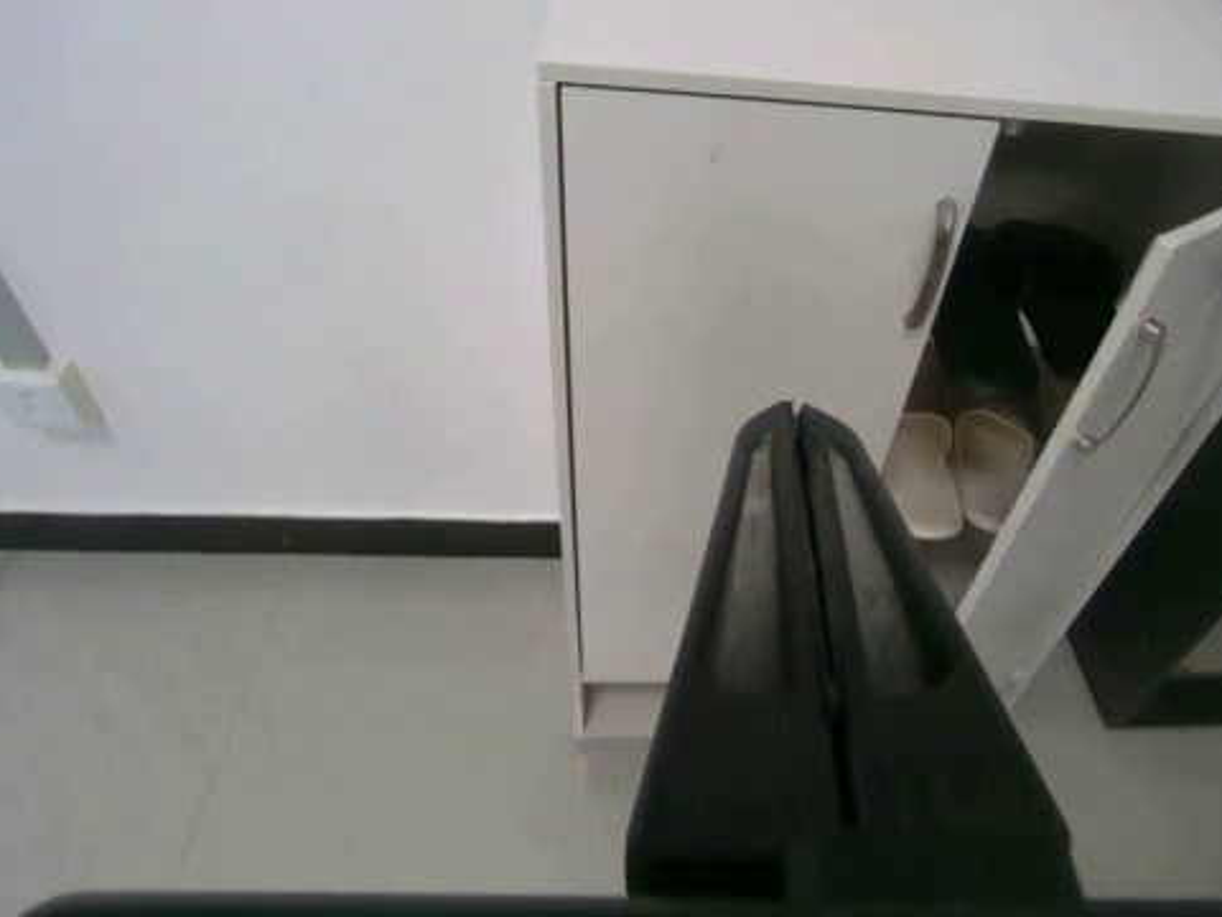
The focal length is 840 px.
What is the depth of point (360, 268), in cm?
92.2
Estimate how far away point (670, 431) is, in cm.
68.2
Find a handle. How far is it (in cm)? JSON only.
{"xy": [948, 205], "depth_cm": 55.6}
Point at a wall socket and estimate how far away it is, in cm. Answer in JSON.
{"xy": [44, 396], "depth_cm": 98.6}
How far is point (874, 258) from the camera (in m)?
0.586
